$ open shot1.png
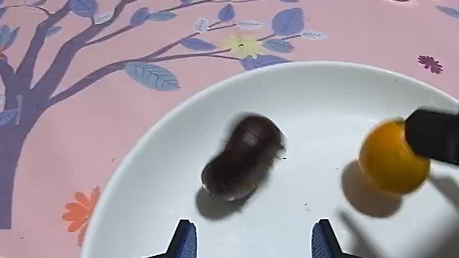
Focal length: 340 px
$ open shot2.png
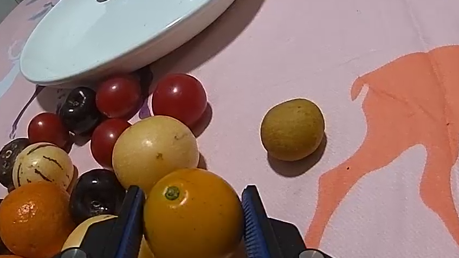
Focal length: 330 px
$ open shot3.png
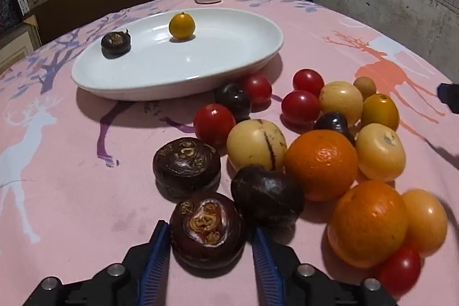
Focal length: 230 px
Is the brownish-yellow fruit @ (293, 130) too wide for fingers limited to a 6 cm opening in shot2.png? nope
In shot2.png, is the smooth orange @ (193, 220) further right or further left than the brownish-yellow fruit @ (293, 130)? left
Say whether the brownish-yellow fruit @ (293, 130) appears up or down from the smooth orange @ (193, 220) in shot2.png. up
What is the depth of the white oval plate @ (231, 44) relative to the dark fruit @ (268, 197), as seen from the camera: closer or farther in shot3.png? farther
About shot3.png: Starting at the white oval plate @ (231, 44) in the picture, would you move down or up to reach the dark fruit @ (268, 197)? down
